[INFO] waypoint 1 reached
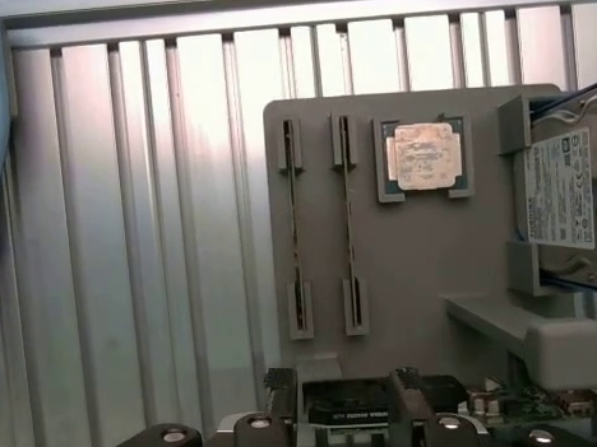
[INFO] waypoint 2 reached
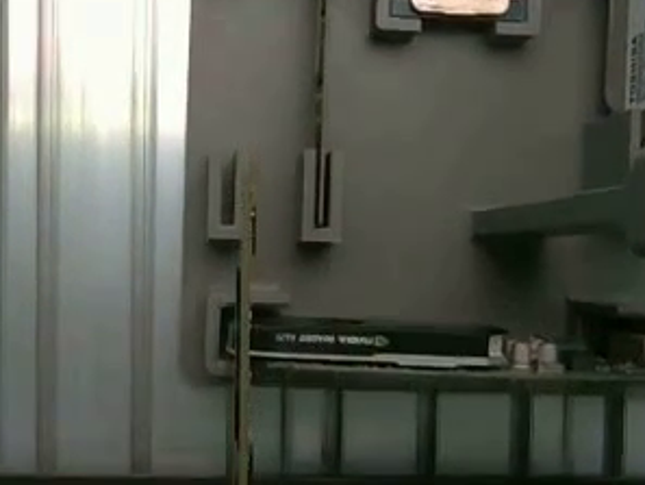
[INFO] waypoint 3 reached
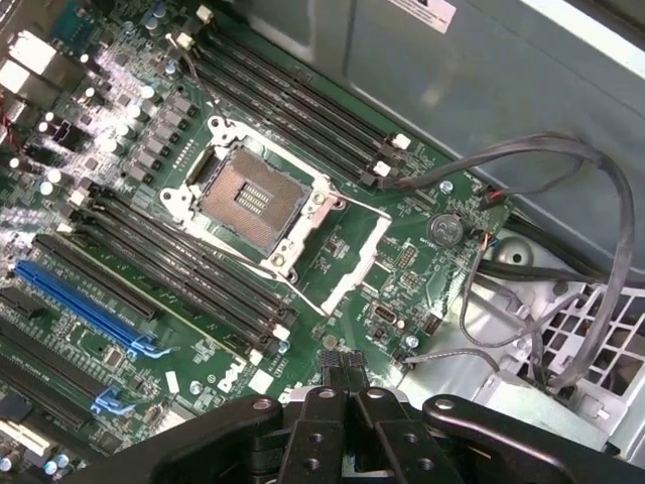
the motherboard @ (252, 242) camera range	25cm.
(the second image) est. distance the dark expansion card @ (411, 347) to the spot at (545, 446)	12cm.
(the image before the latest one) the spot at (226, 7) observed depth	35cm.
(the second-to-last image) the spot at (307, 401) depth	36cm.
